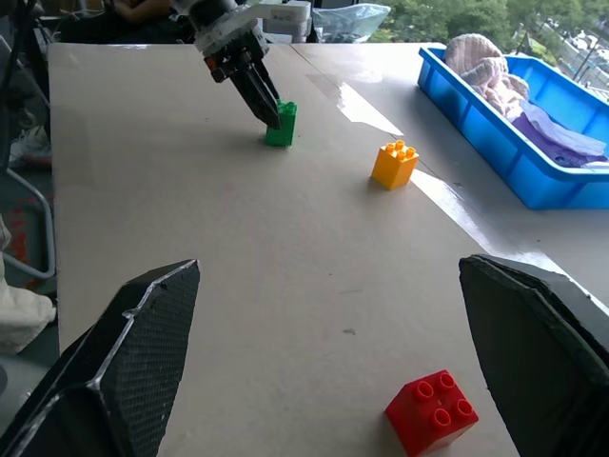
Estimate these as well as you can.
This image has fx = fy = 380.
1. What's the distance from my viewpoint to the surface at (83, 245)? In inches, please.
Estimated at 11.3in.
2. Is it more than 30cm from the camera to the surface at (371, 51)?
Yes
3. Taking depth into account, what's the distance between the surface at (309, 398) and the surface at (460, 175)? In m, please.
The distance is about 0.310m.
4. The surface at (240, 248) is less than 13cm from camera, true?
No
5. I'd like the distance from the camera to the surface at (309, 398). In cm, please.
The depth is 22.3cm.
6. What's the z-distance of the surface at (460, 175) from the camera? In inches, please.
That's 16.4in.
